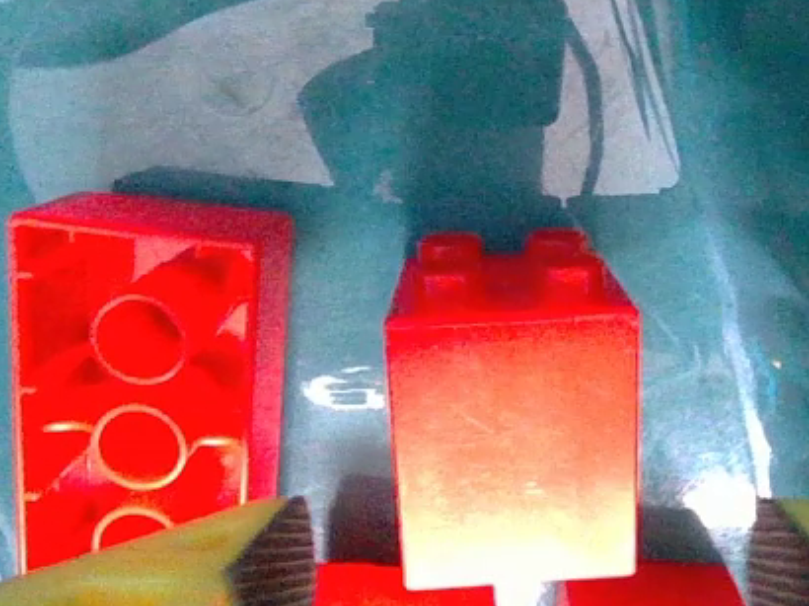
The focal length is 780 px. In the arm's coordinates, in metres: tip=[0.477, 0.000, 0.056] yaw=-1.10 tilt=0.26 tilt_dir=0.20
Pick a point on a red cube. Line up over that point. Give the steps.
Red cube: at (514, 431)
Where the gripper would land: (526, 500)
Error right in the picture ≈ -0.001 m
Error up in the picture ≈ 0.011 m
Picture right, in the arm's axes = (cos(yaw), sin(yaw)) = (cos(-1.10), sin(-1.10)) = (0.454, -0.891)
Picture up, in the arm's axes = (-sin(yaw), cos(yaw)) = (0.891, 0.454)
Move = error right × picture right + error up × picture up = -0.001 × (0.454, -0.891) + 0.011 × (0.891, 0.454) = (0.009, 0.006) m
New position = tip + move = (0.477, 0.000) + (0.009, 0.006) = (0.486, 0.006) m
Distance to move = √(0.009² + 0.006²) = 0.011 m
Lined up to begin with (within 0.02 m)? 0.011 < 0.02, so yes
